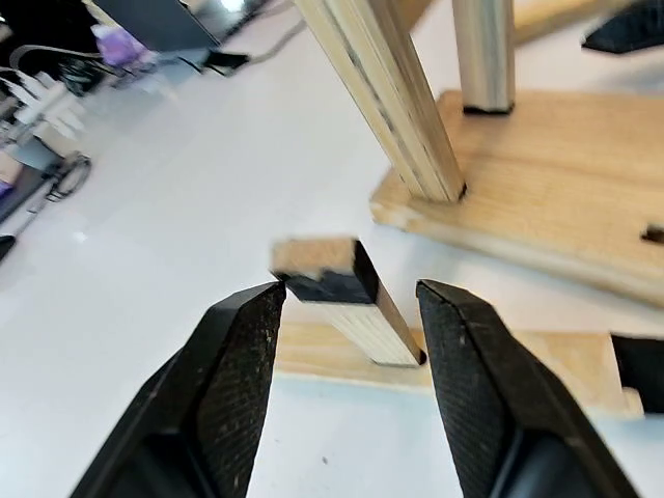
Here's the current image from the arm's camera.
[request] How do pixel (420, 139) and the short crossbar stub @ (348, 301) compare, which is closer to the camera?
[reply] The short crossbar stub @ (348, 301)
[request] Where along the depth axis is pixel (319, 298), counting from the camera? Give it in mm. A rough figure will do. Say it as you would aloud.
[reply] One hundred twenty-five millimetres
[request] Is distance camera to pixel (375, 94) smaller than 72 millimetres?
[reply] No
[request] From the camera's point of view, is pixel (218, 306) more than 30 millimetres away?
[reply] Yes
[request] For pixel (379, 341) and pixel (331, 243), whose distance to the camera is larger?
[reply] Pixel (379, 341)
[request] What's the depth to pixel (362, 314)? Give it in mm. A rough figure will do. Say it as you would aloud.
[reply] One hundred thirty-three millimetres
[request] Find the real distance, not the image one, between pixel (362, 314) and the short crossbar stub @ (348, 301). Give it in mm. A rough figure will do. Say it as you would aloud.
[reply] Twelve millimetres
